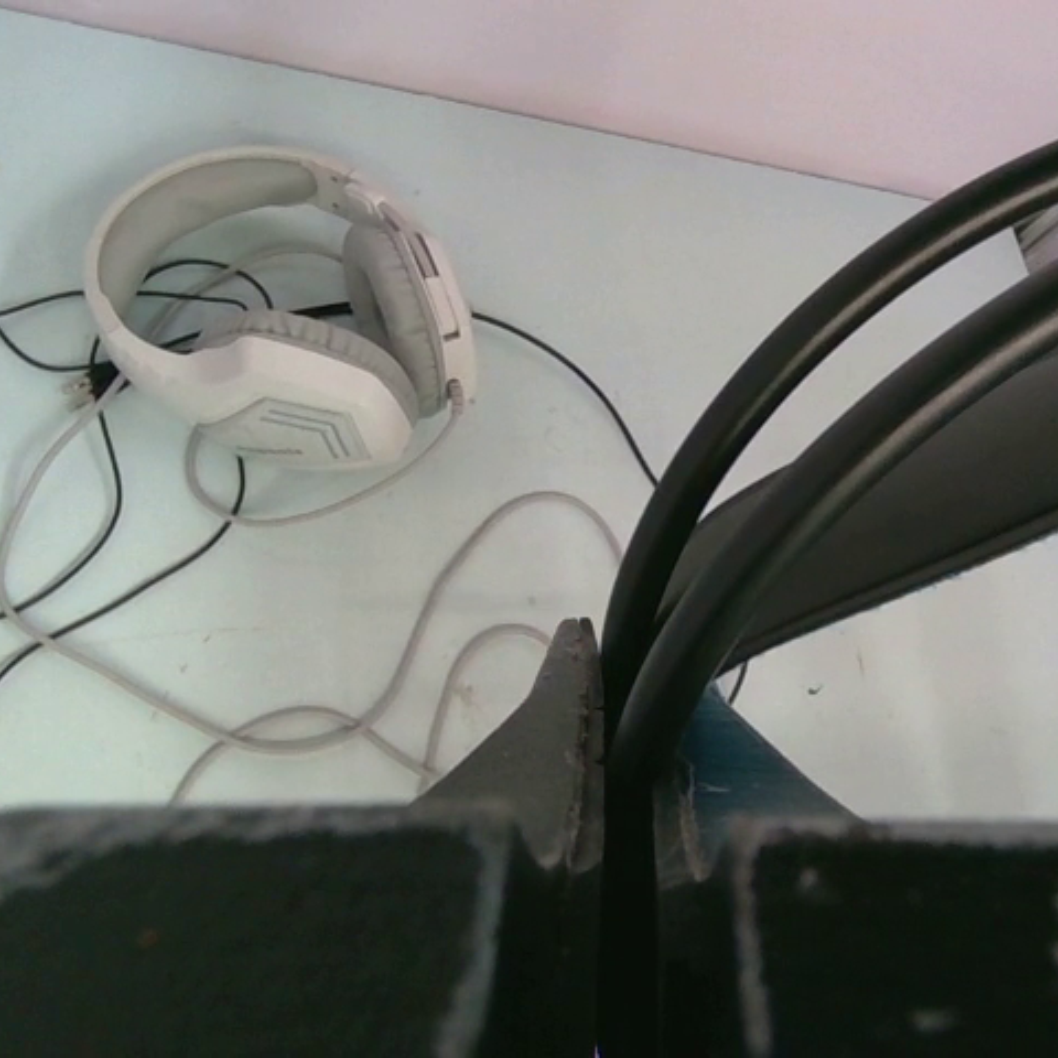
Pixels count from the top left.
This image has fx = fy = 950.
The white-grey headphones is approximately 8.0 in in width.
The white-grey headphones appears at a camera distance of 18.1 in.
